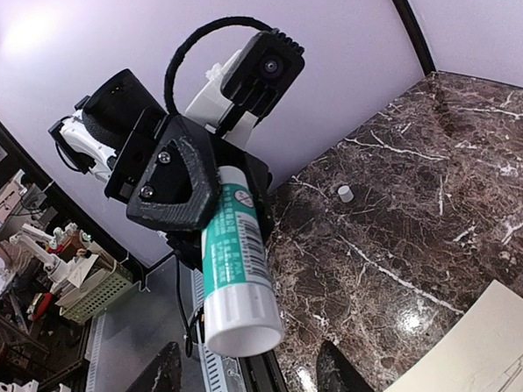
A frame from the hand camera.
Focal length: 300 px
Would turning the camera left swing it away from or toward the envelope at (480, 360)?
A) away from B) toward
A
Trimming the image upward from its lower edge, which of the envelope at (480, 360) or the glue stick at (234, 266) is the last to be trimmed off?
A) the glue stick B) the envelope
A
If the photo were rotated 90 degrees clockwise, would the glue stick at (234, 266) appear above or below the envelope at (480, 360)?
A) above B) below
A
